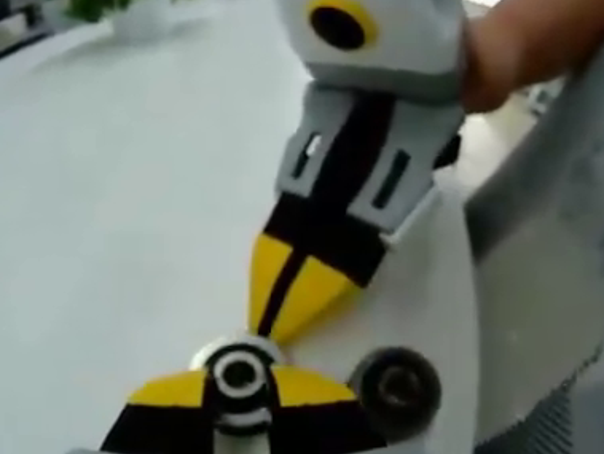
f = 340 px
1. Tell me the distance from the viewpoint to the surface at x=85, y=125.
305 mm
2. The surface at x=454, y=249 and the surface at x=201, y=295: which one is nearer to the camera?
the surface at x=201, y=295
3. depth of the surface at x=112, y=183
232 mm
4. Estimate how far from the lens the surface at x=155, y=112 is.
328 mm
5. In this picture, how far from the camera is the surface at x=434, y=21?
99 mm
